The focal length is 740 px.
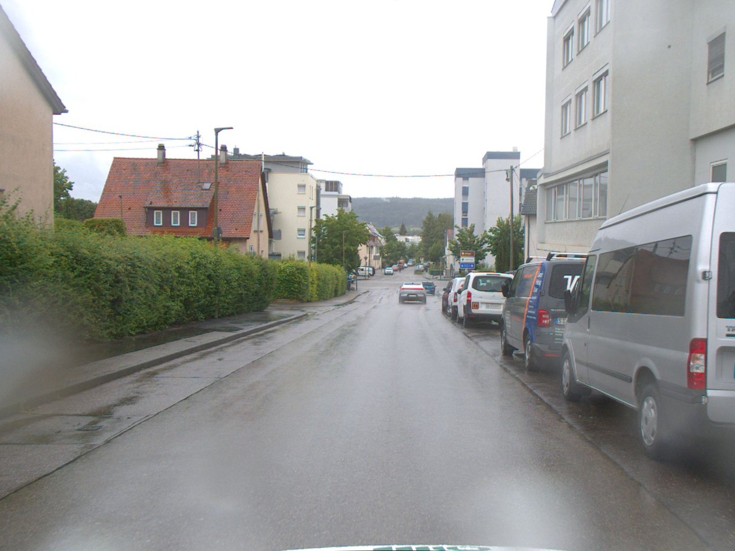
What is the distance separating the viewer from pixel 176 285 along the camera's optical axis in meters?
19.7

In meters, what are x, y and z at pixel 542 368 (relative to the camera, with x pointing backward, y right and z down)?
(-13.05, 3.10, 1.56)

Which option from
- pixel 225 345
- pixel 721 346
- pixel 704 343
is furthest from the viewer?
pixel 225 345

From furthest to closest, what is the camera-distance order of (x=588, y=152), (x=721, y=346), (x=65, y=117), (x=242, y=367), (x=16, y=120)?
(x=588, y=152) → (x=65, y=117) → (x=16, y=120) → (x=242, y=367) → (x=721, y=346)

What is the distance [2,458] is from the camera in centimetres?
660

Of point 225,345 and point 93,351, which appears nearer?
point 93,351

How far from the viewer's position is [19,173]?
20.3 meters

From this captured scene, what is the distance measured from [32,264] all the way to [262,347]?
20.5 feet

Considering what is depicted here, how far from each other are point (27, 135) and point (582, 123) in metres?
24.6

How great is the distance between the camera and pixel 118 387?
35.0 feet

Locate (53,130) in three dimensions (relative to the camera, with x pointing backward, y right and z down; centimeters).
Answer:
(-2226, -929, -409)

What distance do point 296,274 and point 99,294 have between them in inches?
1276

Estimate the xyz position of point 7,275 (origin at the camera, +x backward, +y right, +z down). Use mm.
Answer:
(-11569, -5511, -5)

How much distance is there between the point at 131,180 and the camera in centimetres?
5248

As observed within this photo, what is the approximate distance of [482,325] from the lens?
2592 centimetres

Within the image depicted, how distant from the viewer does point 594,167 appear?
31.2 m

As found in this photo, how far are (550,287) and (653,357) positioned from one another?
20.1ft

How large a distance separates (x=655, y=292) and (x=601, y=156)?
80.7ft

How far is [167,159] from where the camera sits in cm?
5360

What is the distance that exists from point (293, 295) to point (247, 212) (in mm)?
7038

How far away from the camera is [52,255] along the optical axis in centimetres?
1261

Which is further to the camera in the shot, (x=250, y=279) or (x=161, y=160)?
(x=161, y=160)

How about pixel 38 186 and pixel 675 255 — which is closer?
pixel 675 255
